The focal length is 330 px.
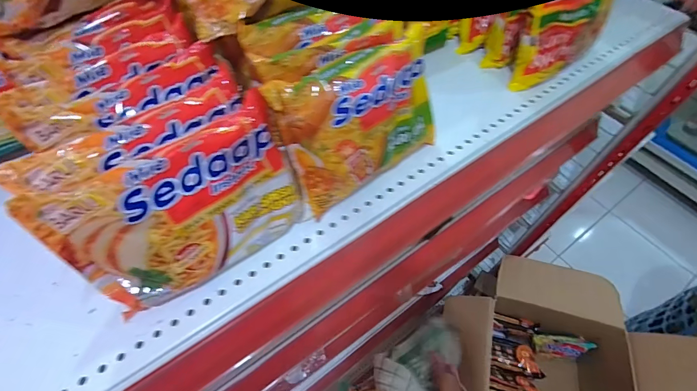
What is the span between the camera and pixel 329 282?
10.95 inches

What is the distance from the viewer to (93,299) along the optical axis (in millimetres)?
253

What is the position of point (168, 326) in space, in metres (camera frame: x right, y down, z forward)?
(-0.130, 0.095, 0.239)

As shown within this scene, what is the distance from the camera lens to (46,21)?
27.7cm

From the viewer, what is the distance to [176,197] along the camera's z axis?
0.21m

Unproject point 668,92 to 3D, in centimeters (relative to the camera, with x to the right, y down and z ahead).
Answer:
(50.1, -16.2, 52.0)

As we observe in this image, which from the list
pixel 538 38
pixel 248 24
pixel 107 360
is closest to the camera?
pixel 107 360

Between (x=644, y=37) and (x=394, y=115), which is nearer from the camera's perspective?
(x=394, y=115)

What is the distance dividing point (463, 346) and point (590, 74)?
0.60m

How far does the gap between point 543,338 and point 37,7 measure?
1.07 meters

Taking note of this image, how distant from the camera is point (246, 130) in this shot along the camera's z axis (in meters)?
0.22

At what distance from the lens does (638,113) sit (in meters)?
0.58

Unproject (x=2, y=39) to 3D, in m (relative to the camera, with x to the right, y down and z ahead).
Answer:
(-0.284, -0.128, 0.273)

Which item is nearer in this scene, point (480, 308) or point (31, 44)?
point (31, 44)

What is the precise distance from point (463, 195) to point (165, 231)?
258 millimetres

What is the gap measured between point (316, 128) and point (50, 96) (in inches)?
7.60

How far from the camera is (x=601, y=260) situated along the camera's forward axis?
60.73 inches

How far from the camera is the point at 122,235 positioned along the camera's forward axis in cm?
20.7

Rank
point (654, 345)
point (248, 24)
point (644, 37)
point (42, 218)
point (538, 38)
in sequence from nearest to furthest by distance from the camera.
1. point (42, 218)
2. point (248, 24)
3. point (538, 38)
4. point (644, 37)
5. point (654, 345)

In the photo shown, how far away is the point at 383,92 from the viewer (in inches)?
10.23

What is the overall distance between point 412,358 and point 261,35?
33.6 centimetres

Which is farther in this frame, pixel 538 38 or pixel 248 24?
pixel 538 38
